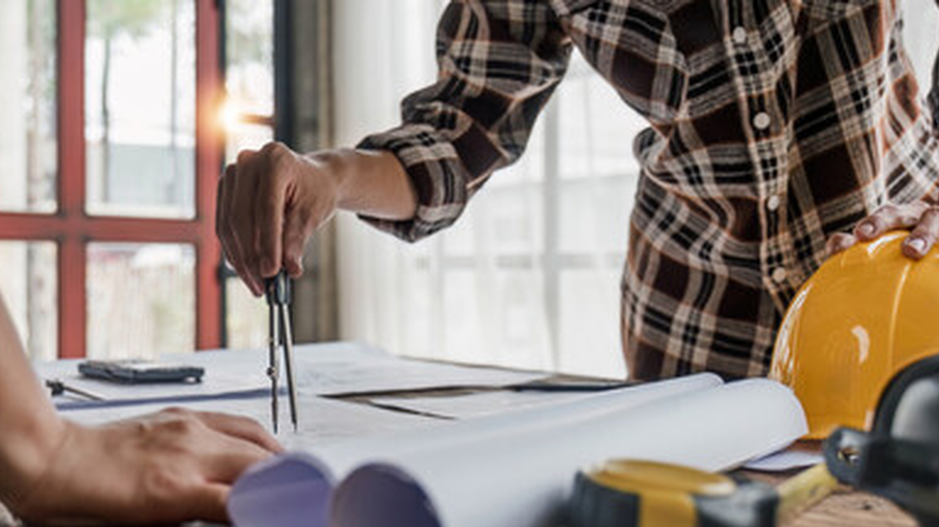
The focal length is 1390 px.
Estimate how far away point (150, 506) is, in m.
1.184
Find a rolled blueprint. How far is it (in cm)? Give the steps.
Location: (312, 474)
Endpoints: (234, 523), (714, 376)
Size in the image = √((714 - 234)² + (523 - 376)²) = 502 px
Actual size ≈ 40.0 cm
Depth = focal length · actual size / size in the image = 1390 · 40.0 / 502 = 110.8 cm
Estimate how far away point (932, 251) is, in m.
1.396
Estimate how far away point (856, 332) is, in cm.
138.3
